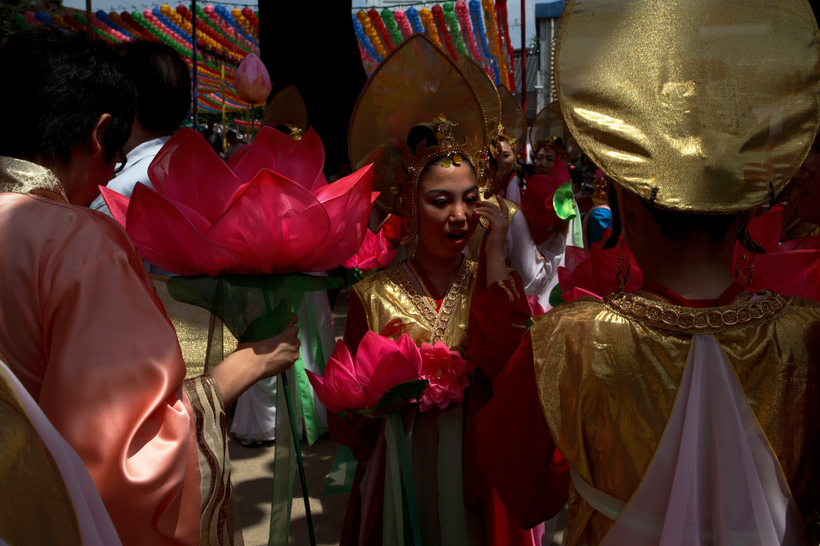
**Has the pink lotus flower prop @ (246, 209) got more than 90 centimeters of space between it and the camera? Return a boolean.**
True

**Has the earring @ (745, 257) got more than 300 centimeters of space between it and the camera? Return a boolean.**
False

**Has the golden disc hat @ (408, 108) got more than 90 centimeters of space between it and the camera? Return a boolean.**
True

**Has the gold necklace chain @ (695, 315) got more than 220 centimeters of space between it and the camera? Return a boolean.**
False

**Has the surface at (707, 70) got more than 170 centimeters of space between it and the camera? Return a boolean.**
False

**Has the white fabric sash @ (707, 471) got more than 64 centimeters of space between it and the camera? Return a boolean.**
True

